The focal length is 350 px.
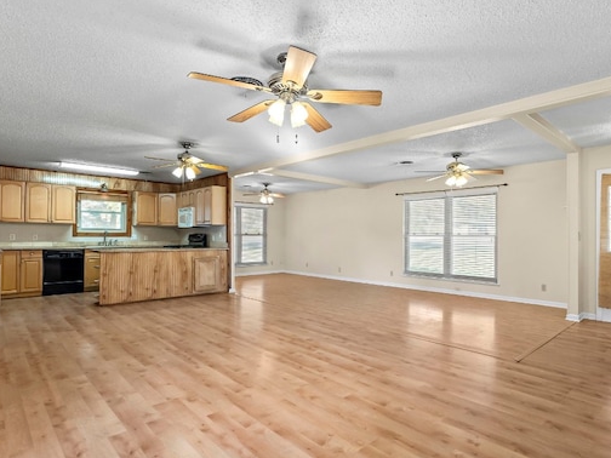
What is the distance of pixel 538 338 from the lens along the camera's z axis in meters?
3.89

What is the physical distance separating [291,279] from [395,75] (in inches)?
289

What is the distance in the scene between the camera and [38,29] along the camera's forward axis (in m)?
2.51

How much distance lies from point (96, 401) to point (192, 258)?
4566 millimetres

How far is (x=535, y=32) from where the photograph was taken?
2199mm

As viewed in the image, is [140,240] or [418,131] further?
[140,240]

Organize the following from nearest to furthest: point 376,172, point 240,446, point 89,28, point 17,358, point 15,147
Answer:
point 240,446 < point 89,28 < point 17,358 < point 15,147 < point 376,172

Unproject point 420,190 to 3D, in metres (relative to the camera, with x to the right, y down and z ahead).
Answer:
(2.60, -0.86, 7.76)

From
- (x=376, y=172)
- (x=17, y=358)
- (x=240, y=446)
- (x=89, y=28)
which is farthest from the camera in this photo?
(x=376, y=172)

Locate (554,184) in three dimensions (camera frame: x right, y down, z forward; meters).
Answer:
(4.31, -0.76, 5.73)

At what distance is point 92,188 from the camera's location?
8.20 m

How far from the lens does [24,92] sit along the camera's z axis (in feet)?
11.9

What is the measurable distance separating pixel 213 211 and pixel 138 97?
4091mm

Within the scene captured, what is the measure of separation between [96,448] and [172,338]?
2177mm

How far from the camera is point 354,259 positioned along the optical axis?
934 centimetres

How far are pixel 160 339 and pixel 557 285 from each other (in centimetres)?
613

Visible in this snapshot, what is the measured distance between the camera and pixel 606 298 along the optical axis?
15.5ft

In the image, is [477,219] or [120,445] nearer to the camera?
[120,445]

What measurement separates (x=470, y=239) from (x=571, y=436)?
5.36 metres

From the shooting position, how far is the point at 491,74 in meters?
2.80

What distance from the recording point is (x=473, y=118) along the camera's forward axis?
3.60m

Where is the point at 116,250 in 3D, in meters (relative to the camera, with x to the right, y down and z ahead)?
(-3.18, 0.37, 6.38)

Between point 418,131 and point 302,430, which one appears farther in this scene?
point 418,131
